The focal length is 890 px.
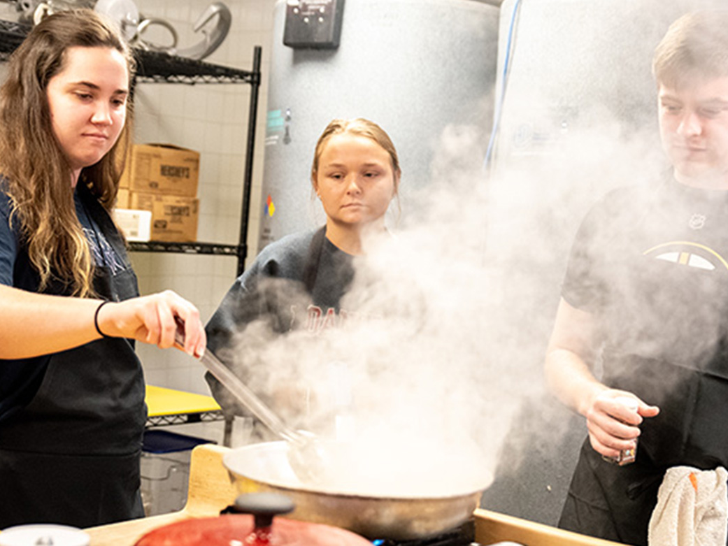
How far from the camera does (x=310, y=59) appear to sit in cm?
269

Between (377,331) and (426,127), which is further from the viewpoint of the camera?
(426,127)

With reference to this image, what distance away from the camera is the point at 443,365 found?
6.88 ft

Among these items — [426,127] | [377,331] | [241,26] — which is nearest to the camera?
[377,331]

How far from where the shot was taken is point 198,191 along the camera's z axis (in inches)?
148

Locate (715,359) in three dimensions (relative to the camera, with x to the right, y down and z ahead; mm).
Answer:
(602, 149, 1506)

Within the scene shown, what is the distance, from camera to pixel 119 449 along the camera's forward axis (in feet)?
5.31

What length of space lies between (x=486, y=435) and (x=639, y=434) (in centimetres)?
67

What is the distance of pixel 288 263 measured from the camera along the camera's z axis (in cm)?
195

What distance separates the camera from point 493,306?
7.21 feet

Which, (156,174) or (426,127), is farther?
(156,174)

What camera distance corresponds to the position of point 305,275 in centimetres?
194

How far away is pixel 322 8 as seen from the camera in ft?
8.55

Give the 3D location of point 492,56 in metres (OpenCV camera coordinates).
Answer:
(0.38, -0.64, 2.61)

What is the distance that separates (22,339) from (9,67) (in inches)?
25.4

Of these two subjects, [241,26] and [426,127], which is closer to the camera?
[426,127]

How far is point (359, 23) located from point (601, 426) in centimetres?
161

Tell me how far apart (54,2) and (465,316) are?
1.59 m

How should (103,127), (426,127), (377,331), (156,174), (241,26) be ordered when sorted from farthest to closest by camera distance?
(241,26) > (156,174) > (426,127) > (377,331) > (103,127)

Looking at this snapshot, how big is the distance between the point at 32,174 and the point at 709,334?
1193 mm

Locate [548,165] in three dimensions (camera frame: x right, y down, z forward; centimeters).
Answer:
(45, -26, 214)

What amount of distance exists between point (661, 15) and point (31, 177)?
4.53 ft

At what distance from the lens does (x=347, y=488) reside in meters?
1.17
